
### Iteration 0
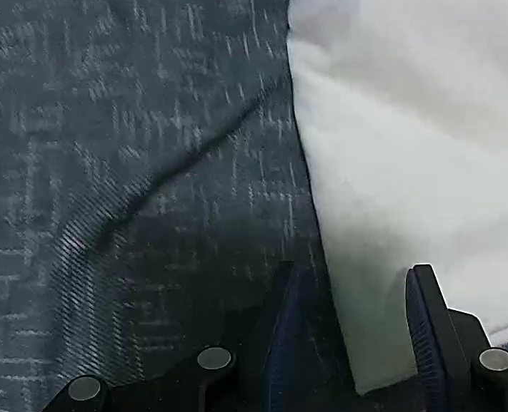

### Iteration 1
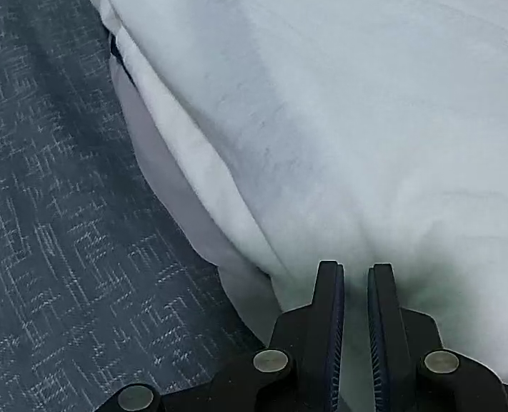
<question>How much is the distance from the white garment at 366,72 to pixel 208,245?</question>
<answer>about 0.118 m</answer>
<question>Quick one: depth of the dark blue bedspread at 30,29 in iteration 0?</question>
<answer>about 0.134 m</answer>
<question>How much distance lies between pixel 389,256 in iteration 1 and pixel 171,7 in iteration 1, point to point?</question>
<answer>about 0.143 m</answer>
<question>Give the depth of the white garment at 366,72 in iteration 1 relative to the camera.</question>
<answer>about 0.150 m</answer>
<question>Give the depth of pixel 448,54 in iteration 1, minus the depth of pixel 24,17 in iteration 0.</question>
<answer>0.024 m</answer>
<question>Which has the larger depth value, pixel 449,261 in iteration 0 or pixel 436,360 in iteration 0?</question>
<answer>pixel 449,261 in iteration 0</answer>
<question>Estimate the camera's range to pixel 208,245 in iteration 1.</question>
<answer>about 0.223 m</answer>
